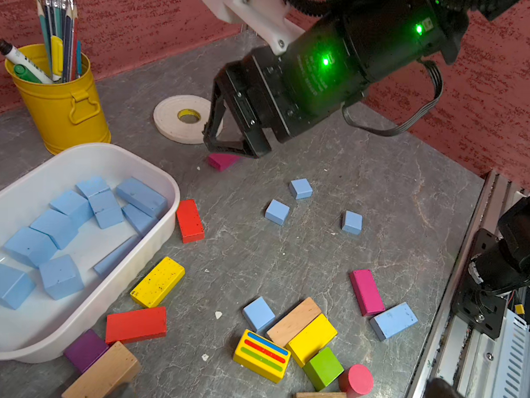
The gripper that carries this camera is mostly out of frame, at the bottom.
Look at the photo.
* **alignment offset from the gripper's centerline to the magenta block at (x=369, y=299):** 12 cm right and 17 cm down.
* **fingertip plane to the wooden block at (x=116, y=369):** 13 cm.
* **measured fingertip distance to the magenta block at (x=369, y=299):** 33 cm.
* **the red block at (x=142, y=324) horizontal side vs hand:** Left.
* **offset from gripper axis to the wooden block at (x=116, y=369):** 16 cm left and 15 cm down.
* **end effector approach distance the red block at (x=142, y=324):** 18 cm.
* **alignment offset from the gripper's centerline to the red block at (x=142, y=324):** 15 cm left and 15 cm down.
